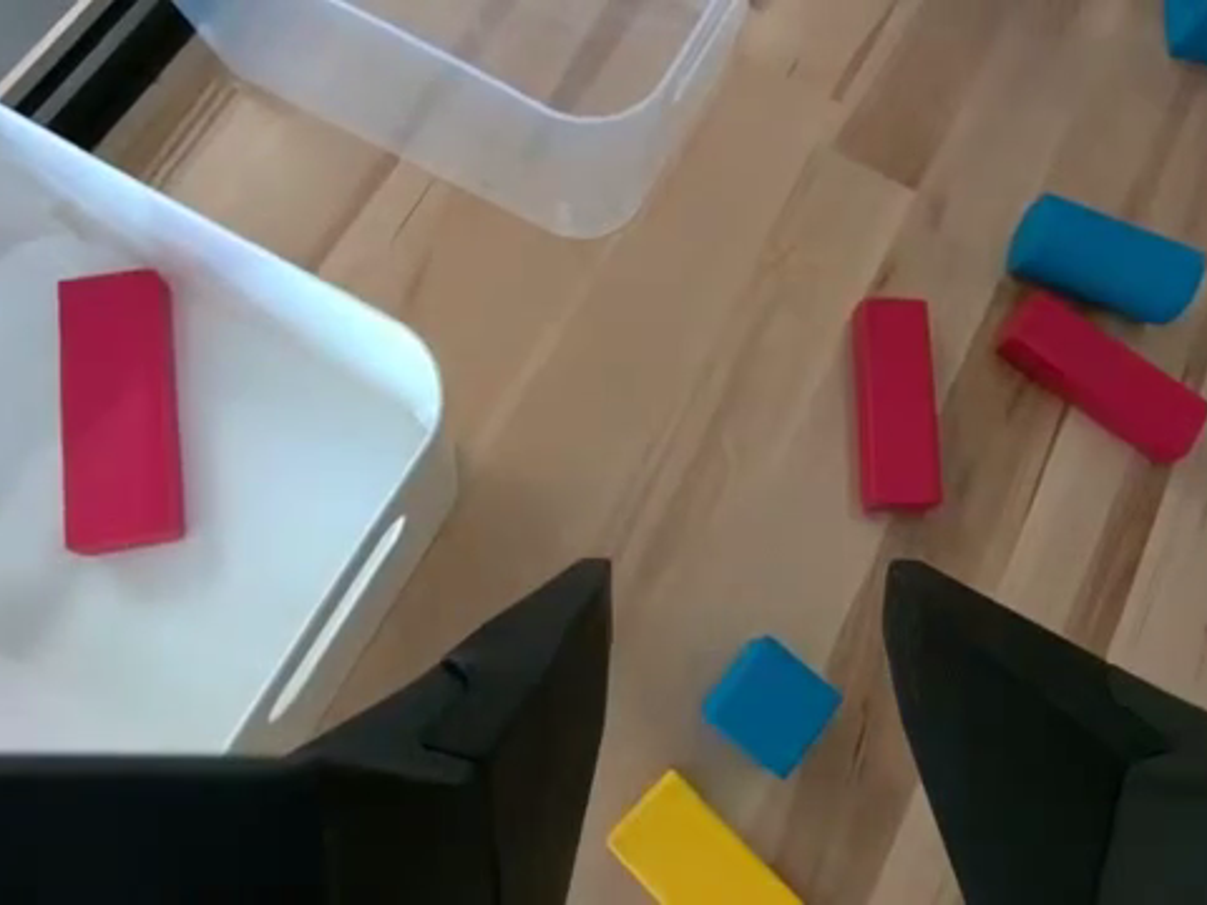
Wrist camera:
Which side of the image centre has room free of the red block at (119, 393), left or right?
Answer:
right
Which way, right or left in the camera view, would the blue block at (773, 702) need to slide to close the horizontal gap with the red block at (119, 393)?
Answer:
left
If the photo were rotated 90 degrees clockwise, which would be further left: the blue block at (773, 702) or the red block at (119, 393)?
Answer:
the blue block
